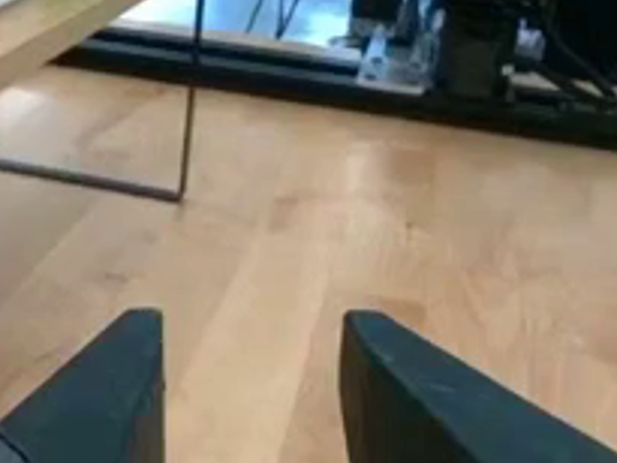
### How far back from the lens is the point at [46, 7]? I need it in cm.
Somewhere near 34.5 centimetres.

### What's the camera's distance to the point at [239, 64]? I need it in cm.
76.8 centimetres or so.

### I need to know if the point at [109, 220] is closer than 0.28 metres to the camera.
no

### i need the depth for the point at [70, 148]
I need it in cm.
Close to 61.4 centimetres.

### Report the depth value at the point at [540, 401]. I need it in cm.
Close to 43.3 centimetres.

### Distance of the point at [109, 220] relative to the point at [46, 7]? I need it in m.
The distance is about 0.199 metres.

